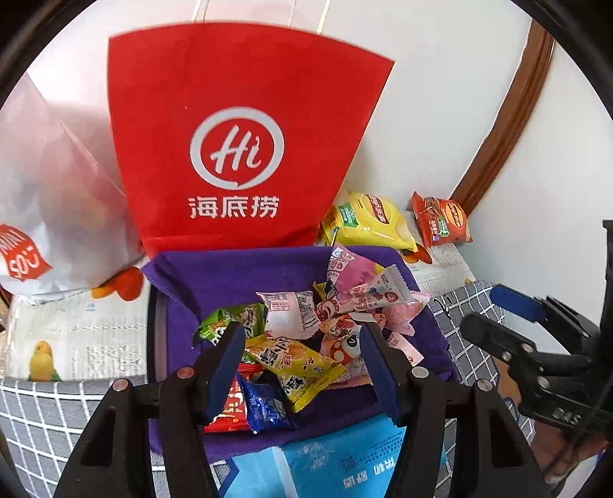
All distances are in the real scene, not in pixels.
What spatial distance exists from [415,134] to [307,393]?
45.7 cm

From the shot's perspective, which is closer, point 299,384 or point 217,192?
point 299,384

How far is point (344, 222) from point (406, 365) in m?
0.272

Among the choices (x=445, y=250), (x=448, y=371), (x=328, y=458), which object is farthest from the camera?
(x=445, y=250)

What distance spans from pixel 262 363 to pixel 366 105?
0.799ft

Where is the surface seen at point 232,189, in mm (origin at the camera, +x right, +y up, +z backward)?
(-68, 75, -216)

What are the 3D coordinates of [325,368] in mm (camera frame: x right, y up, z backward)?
(20, -88, -189)

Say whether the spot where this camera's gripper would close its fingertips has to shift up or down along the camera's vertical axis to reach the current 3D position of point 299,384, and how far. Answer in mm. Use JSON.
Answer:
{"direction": "down", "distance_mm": 70}

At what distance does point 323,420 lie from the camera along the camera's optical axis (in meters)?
0.196

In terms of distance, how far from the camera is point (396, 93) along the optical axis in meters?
0.286

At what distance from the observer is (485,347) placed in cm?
10.0

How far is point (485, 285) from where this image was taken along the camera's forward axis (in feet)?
1.344

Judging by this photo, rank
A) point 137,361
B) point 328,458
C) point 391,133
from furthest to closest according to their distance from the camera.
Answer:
point 391,133, point 137,361, point 328,458

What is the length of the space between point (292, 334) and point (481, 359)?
13.04 inches

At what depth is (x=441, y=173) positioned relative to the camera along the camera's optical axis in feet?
1.521

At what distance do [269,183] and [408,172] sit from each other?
1.164ft

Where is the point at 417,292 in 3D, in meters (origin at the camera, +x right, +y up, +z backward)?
(0.126, -0.029, -0.235)

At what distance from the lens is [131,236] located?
23.8 cm

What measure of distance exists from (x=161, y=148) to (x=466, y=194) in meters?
0.666

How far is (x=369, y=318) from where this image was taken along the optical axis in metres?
0.224

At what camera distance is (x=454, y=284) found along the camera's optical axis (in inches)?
15.29

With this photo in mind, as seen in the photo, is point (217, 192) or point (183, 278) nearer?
point (217, 192)

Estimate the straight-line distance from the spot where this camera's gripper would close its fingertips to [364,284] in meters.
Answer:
0.113

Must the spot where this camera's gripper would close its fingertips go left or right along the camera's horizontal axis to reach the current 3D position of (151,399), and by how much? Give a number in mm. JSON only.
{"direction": "left", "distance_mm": 53}

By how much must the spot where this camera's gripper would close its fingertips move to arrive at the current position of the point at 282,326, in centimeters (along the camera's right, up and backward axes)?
(-1.9, -2.6, -10.1)

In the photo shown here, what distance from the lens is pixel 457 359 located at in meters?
0.279

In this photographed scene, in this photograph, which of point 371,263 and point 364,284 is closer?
point 364,284
